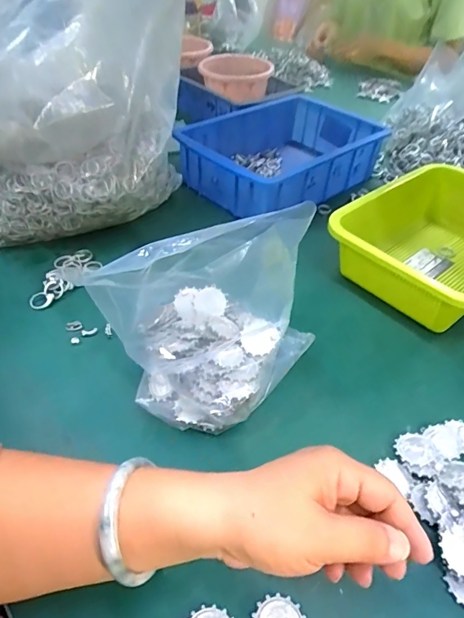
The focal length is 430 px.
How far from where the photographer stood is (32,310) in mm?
467

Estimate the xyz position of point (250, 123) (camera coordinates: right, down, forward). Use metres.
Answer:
(0.031, -0.318, 0.739)

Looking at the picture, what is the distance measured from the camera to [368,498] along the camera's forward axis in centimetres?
23.8

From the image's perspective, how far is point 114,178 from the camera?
480 millimetres

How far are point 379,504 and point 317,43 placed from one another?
49.25 inches

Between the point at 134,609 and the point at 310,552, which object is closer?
the point at 310,552

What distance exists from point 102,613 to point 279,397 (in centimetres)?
21.1

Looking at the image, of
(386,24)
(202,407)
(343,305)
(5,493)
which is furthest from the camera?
(386,24)

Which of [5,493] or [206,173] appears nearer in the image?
[5,493]

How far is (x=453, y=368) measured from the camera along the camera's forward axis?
0.442 m

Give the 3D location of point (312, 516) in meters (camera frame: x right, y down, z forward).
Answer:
(0.041, 0.106, 0.220)

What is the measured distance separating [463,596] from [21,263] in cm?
52.7

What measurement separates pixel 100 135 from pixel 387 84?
85.0cm

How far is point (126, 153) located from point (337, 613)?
0.468 m

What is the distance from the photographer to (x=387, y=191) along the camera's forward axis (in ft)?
1.778

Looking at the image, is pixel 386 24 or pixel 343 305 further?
pixel 386 24

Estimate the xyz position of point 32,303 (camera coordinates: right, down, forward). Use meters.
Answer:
(-0.216, -0.006, 0.469)

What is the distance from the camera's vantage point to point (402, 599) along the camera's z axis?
0.942 ft

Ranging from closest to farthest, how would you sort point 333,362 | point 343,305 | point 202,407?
point 202,407 → point 333,362 → point 343,305

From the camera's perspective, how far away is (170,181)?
0.628m

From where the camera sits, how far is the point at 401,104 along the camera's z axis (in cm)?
83.6

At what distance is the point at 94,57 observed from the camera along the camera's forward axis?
0.436 m

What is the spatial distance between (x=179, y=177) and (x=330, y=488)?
56.1cm
